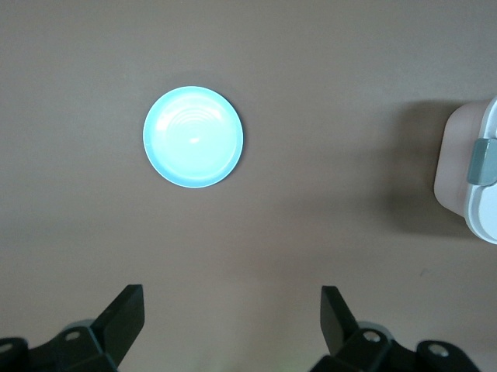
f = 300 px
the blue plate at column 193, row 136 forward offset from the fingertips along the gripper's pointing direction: 42 cm
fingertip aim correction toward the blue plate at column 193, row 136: 10 cm left; 13 cm up
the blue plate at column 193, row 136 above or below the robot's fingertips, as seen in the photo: above
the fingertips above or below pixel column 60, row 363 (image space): above
